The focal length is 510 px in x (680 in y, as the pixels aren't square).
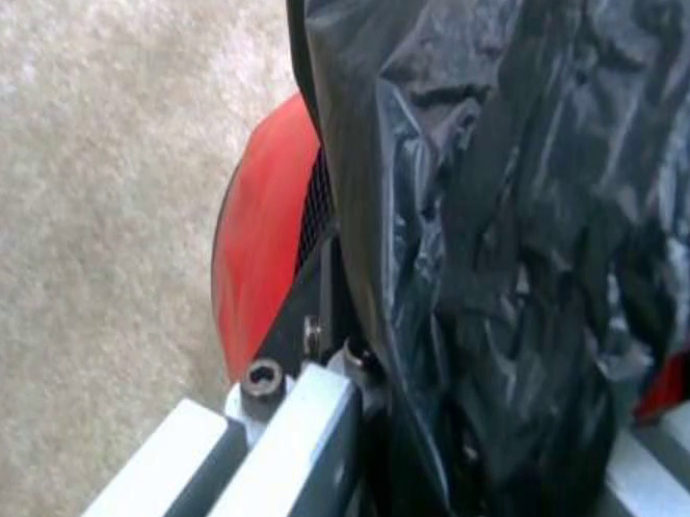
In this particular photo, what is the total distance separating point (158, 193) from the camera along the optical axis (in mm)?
522

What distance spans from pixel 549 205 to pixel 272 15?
0.790 meters

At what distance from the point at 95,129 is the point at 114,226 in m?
0.080

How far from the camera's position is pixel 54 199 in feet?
1.440

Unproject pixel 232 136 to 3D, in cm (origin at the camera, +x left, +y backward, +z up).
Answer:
(14.2, -63.4, 11.6)

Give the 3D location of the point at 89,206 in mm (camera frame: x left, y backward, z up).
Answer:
(233, -461, 37)

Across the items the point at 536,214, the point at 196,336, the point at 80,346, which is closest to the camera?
the point at 536,214

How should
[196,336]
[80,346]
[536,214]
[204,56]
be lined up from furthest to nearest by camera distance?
[204,56] → [196,336] → [80,346] → [536,214]

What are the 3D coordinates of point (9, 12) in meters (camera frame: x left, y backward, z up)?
(0.314, -0.463, 0.173)

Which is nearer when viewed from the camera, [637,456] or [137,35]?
[637,456]

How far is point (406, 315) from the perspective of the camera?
0.254 ft

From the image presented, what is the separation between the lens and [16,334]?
385 mm

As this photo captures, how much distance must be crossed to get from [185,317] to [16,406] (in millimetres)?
162

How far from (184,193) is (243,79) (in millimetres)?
194

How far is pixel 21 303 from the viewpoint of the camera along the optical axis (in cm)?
39.4

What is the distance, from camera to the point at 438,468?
7.8 cm

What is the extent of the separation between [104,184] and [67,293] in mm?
94

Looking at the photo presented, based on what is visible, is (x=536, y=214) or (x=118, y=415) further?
(x=118, y=415)

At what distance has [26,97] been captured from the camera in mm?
449

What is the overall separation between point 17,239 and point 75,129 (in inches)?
4.17

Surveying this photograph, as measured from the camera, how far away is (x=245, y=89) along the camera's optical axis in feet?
2.247

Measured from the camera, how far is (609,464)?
0.073 meters
